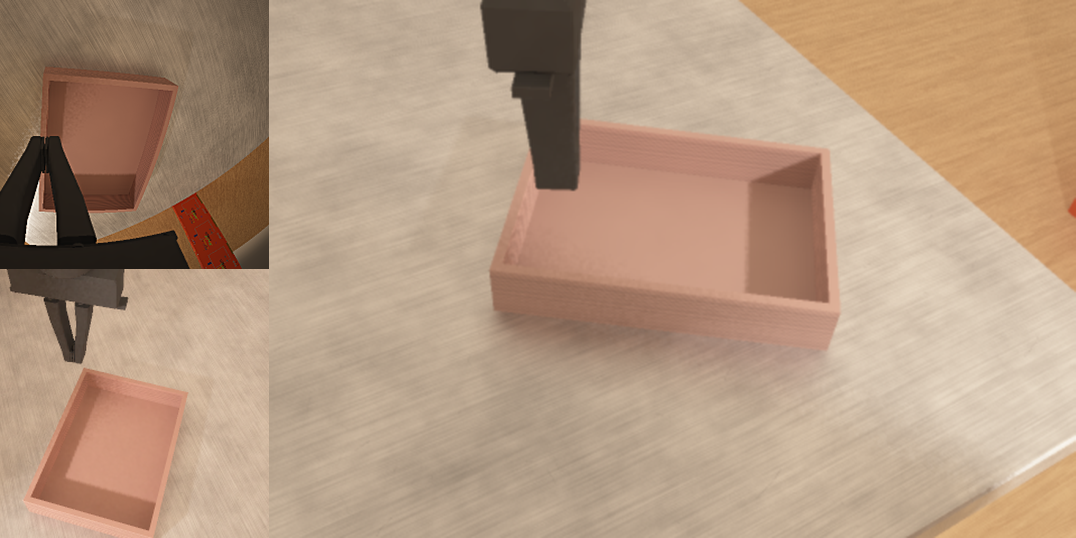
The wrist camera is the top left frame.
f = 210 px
camera-to-tray at (106,133) distance	30 cm
the spot at (40,188) depth value	27 cm
camera-to-spot at (210,149) distance	40 cm
the spot at (229,212) depth value	244 cm
farther one between the spot at (124,153) and the spot at (207,214)	the spot at (207,214)
foreground pick, the spot at (136,184) vs the spot at (179,54)	the spot at (179,54)
